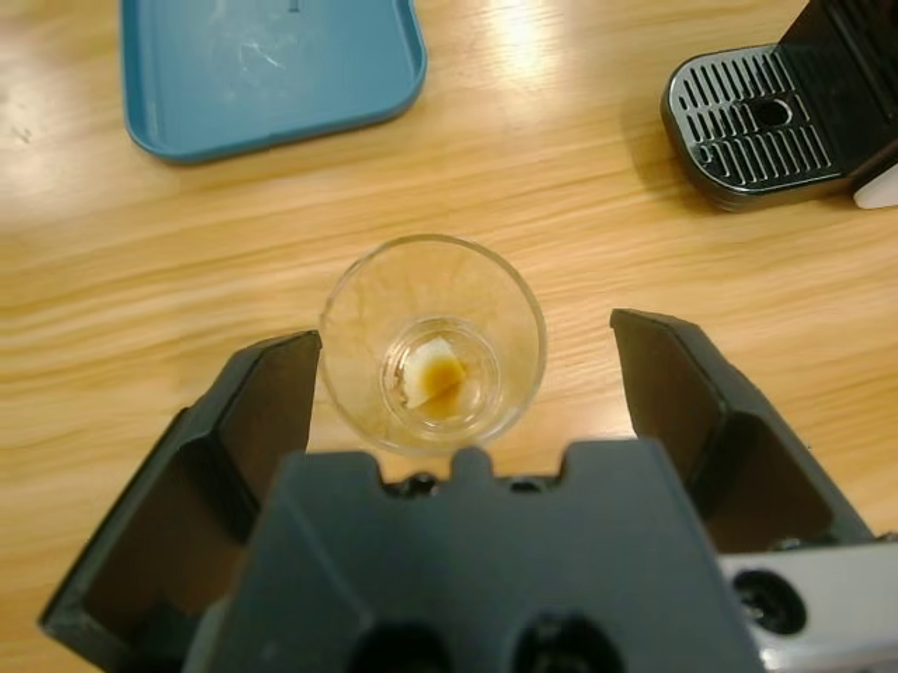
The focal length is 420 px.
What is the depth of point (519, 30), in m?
0.247
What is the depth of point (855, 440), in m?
0.201
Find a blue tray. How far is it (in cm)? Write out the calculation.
Location: (226, 77)
Edge pixels: (124, 81), (421, 81)
Size in the image = 421 − 124 = 297 px
True size ≈ 17.1 cm
Distance from the camera = focal length × true size / size in the image = 420 × 17.1 / 297 = 24.2 cm
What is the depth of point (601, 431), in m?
0.203
